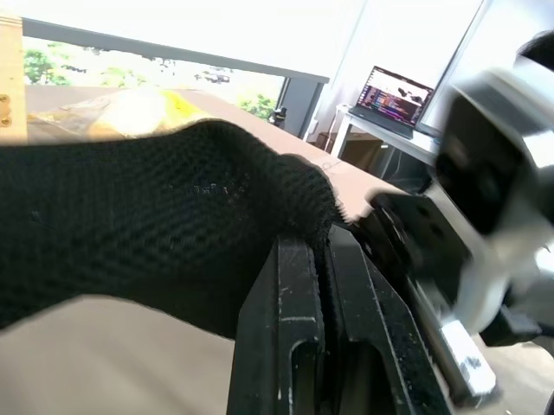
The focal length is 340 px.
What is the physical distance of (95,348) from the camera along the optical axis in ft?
0.64

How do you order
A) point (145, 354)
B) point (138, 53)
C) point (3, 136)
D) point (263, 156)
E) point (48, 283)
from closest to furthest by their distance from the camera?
1. point (48, 283)
2. point (263, 156)
3. point (145, 354)
4. point (3, 136)
5. point (138, 53)

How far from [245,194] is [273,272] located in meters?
0.04

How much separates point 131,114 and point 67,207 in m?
0.32

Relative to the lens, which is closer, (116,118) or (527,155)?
(527,155)

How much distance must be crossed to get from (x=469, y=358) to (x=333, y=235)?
6.3 cm

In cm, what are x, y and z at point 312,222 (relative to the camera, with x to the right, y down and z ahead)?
(0.9, 0.3, 8.5)

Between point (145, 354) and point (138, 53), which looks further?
point (138, 53)

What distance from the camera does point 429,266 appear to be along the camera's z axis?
0.12 m

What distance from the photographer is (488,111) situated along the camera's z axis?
0.10 meters

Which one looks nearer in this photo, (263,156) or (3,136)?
(263,156)

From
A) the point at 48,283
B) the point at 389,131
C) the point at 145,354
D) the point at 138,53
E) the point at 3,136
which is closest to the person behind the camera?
the point at 48,283

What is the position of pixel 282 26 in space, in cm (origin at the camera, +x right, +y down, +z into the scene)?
(1.6, -54.7, 101.0)

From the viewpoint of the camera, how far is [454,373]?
0.323 feet

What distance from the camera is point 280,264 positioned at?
0.235ft

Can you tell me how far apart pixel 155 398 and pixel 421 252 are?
0.520 feet

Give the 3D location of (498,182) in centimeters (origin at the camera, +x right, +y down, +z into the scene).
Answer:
(7.0, -0.8, 10.7)

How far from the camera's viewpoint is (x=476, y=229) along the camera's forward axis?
0.12 metres

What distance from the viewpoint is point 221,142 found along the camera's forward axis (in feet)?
0.37

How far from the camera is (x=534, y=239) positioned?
114 mm

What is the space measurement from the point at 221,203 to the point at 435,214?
90mm

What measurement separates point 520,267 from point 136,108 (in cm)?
37.6

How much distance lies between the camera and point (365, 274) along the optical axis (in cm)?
7.0
